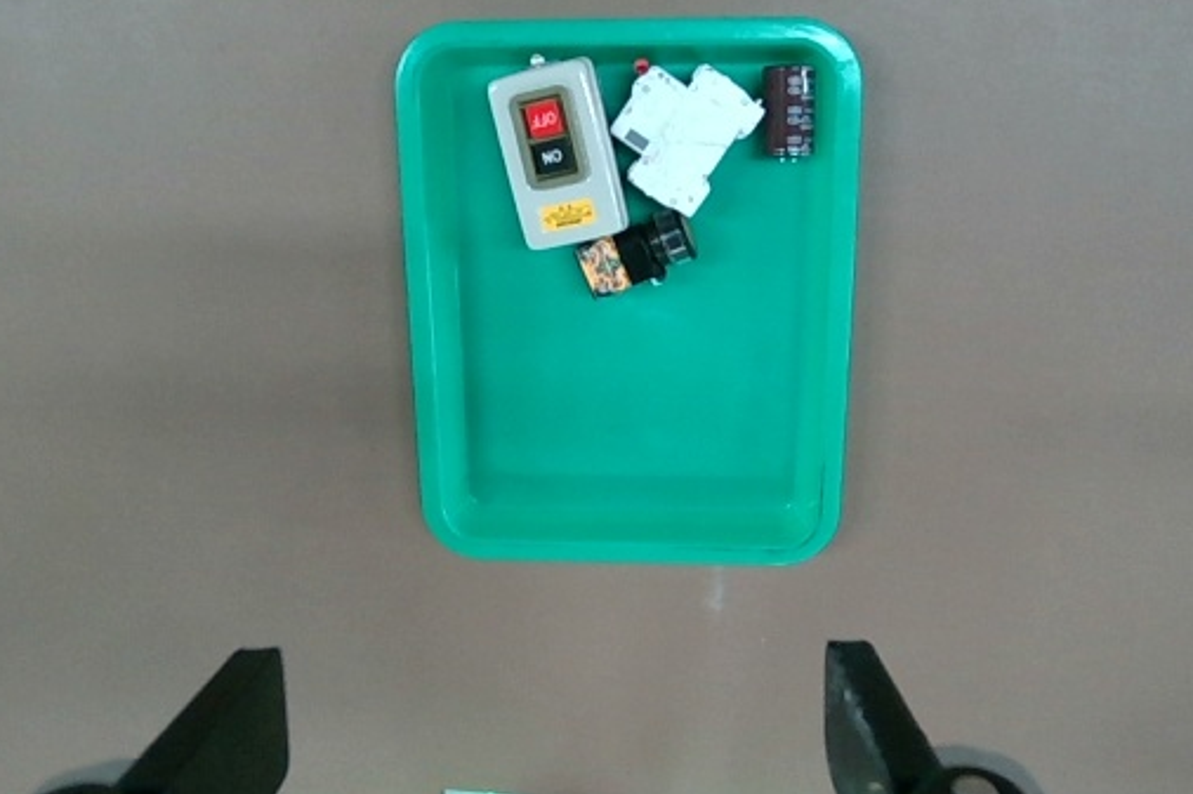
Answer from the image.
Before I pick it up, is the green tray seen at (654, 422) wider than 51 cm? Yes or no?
no

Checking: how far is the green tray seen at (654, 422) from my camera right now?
58.9 cm

